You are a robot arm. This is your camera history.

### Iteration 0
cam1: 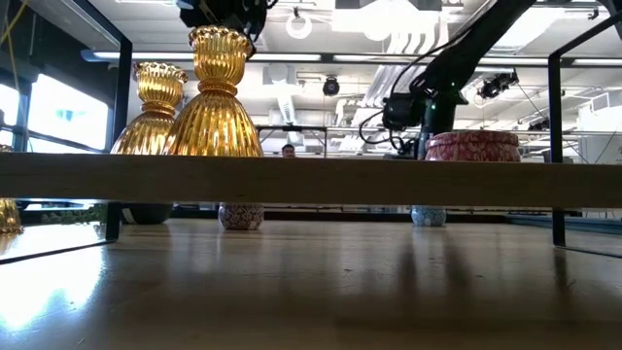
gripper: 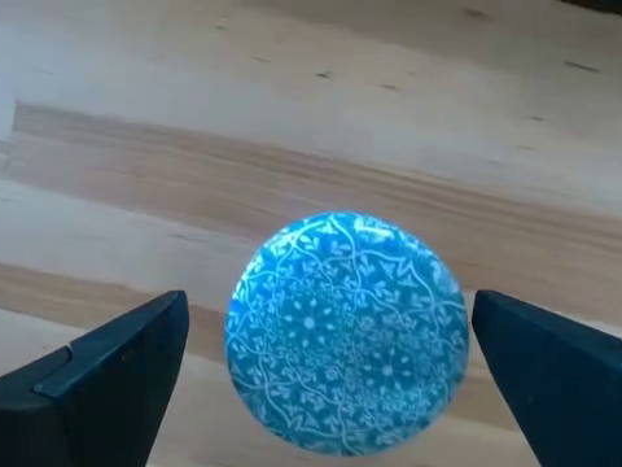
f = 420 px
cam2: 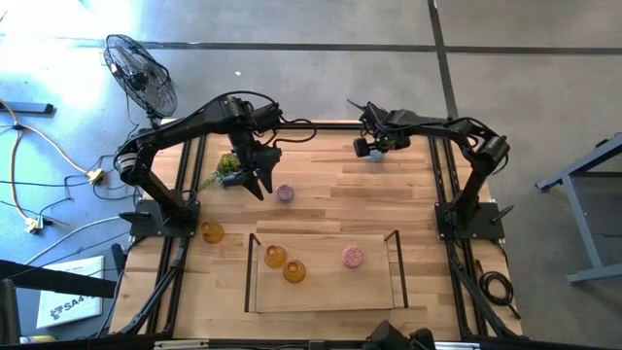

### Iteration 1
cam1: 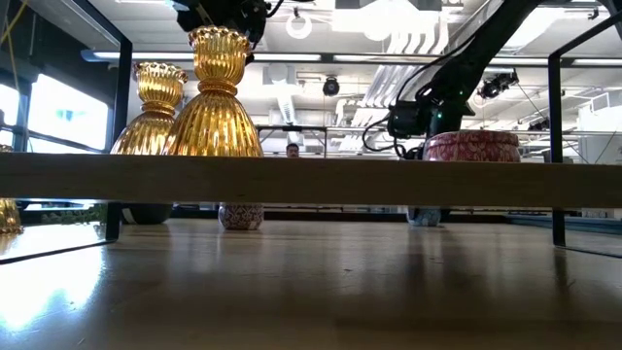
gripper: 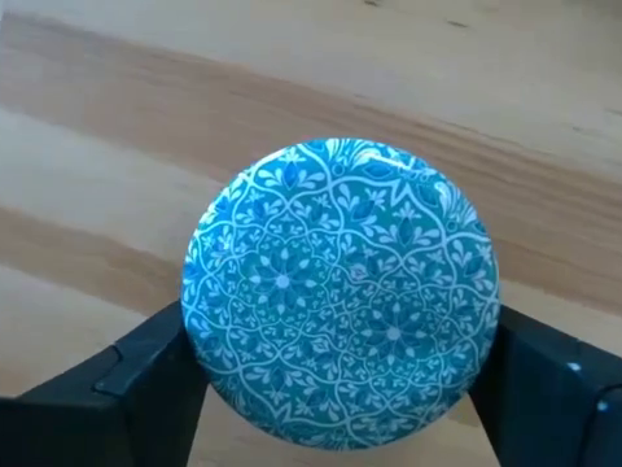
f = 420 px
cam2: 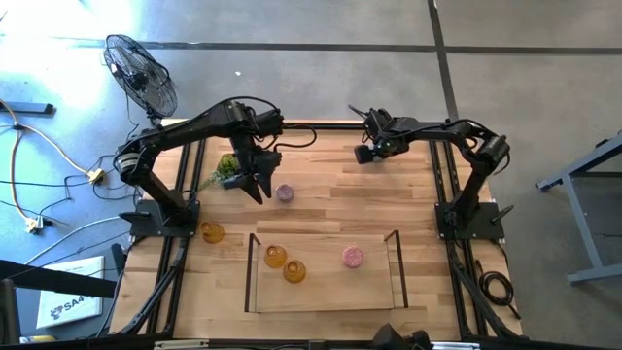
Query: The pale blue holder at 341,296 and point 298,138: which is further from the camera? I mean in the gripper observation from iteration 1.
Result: Point 298,138.
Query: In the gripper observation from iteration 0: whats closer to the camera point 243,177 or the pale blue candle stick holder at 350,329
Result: The pale blue candle stick holder at 350,329.
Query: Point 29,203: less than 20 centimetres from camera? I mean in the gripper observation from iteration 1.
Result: Yes.
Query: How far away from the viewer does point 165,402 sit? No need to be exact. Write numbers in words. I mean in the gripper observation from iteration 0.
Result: Nine centimetres.
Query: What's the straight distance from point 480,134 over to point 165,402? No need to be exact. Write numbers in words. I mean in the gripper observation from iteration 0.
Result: Thirteen centimetres.
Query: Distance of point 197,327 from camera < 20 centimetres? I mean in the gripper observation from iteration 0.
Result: Yes.
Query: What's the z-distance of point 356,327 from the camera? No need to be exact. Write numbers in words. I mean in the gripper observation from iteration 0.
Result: Ten centimetres.
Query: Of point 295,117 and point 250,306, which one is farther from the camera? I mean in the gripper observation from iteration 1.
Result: Point 295,117.
